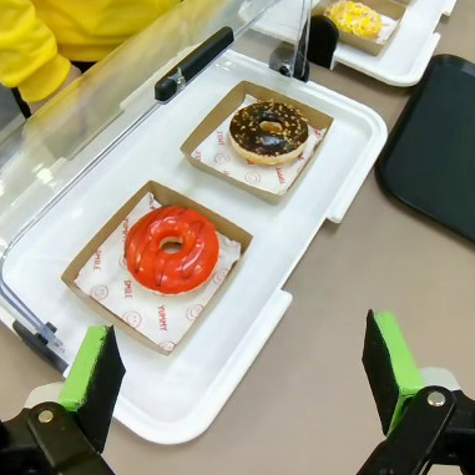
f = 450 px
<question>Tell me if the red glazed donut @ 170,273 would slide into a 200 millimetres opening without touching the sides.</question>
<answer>Yes</answer>
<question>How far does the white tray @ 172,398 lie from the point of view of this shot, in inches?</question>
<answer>~14.7 inches</answer>
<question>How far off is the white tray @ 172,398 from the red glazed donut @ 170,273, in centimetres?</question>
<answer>~11.4 centimetres</answer>
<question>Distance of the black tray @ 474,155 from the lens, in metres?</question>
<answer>~0.535 metres</answer>
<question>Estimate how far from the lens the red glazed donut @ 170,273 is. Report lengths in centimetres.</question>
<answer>~40.5 centimetres</answer>
